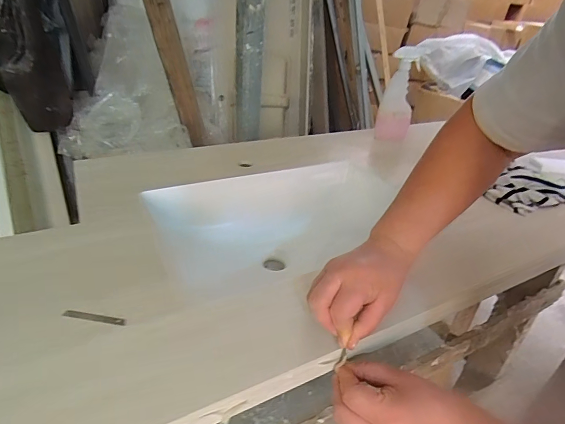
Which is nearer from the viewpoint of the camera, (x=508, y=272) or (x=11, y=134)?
(x=508, y=272)

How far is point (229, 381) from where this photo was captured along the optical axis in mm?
338

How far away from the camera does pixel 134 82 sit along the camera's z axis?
1.51 meters

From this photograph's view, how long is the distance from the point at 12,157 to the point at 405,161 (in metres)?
1.47

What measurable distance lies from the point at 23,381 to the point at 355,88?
8.897ft

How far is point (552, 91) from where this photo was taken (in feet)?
1.06

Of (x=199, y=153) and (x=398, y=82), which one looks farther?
(x=398, y=82)

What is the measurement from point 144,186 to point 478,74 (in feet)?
7.59

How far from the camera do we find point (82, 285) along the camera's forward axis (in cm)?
43.2

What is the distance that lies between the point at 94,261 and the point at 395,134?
81.4cm

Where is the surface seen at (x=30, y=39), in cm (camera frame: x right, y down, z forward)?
(-82.2, -56.2, 118.2)

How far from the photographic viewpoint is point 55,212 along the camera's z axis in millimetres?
1599

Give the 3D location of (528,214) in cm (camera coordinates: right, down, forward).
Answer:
(46.3, 0.5, 68.2)

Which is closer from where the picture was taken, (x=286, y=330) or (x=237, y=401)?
(x=237, y=401)

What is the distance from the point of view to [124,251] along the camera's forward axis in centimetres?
50.1

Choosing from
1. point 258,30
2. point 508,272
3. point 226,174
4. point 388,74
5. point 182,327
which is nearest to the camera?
point 182,327

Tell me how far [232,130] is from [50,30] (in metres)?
0.93

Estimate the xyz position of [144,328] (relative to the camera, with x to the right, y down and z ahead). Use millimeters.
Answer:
(-150, 126, 391)

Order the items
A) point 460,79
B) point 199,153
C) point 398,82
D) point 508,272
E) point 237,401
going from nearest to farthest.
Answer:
point 237,401, point 508,272, point 199,153, point 398,82, point 460,79

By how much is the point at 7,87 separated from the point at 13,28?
21.7 cm

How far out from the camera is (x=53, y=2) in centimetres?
121.1

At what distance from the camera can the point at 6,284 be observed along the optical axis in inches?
16.86

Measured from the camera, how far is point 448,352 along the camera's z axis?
63.2 cm
